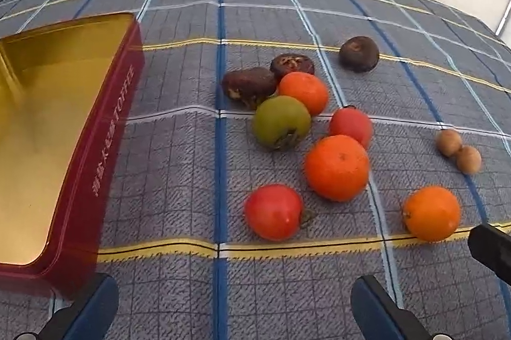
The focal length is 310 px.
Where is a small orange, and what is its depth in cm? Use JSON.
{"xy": [303, 92], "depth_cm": 20.5}
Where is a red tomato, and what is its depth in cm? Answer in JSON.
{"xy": [273, 212], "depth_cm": 15.7}
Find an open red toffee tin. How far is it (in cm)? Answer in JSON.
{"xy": [103, 172], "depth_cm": 17.8}
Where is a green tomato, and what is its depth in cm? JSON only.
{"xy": [281, 122], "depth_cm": 18.7}
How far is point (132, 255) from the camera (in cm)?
16.3
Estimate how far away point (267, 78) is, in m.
0.21
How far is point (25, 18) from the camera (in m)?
0.36
